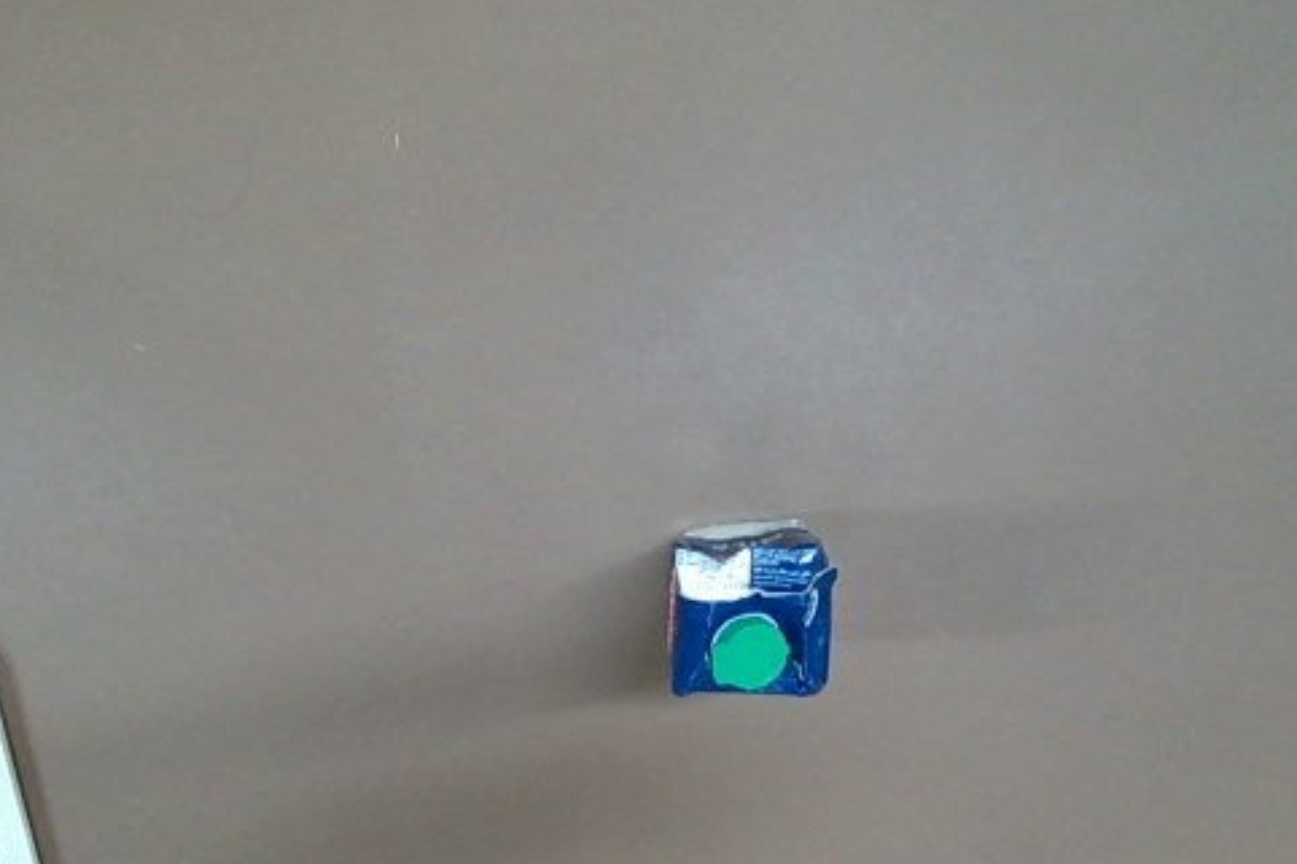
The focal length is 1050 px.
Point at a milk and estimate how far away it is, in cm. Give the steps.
Pixel: (752, 612)
Endpoints: (668, 609), (832, 609)
Apparent size = 832 - 668 = 164 px
True size ≈ 7.3 cm
Depth = focal length · true size / apparent size = 1050 · 7.3 / 164 = 46.7 cm
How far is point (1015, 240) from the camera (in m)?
0.617
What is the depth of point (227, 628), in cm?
65.7
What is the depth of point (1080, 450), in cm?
62.9
